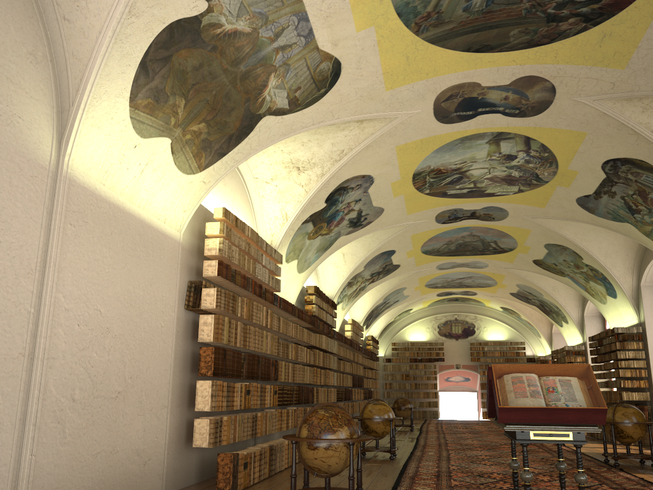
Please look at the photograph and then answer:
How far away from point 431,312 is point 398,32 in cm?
3046

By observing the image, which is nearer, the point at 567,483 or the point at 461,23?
the point at 461,23

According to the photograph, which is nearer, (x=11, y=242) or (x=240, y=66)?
(x=11, y=242)

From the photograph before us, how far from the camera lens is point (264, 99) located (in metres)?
9.35

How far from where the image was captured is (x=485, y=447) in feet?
55.3

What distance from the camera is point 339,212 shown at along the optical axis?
50.9 feet

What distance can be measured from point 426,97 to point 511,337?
1127 inches

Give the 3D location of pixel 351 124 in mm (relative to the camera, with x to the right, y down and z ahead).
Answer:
(528, -2759, 11860)

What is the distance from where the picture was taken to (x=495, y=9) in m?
8.94

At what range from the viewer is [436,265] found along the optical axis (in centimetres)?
2636

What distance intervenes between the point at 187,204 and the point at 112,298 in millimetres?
2533

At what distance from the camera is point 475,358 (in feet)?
118

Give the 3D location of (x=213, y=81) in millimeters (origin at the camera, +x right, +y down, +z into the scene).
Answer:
(-1644, -2531, 8213)

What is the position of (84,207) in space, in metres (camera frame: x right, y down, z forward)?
(-2.97, -0.60, 6.94)

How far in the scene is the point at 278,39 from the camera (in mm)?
8304

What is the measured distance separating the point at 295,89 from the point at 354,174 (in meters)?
4.51

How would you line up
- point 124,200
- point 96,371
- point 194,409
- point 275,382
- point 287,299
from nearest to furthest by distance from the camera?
point 96,371 < point 124,200 < point 194,409 < point 275,382 < point 287,299

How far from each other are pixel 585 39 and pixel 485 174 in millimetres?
6330

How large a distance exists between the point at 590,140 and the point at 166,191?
948 cm

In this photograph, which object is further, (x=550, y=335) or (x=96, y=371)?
(x=550, y=335)

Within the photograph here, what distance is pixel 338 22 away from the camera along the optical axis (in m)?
8.55

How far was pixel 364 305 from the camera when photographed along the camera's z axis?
28778mm

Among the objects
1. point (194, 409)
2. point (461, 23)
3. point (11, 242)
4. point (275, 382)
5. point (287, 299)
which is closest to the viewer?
point (11, 242)
